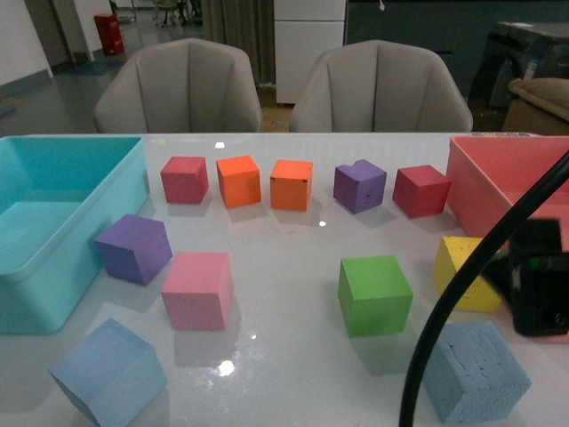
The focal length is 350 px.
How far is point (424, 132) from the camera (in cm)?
94.2
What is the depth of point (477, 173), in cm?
48.3
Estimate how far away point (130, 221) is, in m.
0.448
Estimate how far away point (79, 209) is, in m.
0.407
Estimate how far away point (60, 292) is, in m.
0.407
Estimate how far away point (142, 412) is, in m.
0.308
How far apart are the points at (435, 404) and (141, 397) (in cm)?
25.9
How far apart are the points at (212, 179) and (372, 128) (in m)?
0.602
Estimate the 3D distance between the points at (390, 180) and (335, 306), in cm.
24.4
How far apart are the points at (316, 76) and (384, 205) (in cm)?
54.8
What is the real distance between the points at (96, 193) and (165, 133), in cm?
62.7
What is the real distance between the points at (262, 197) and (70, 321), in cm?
32.3
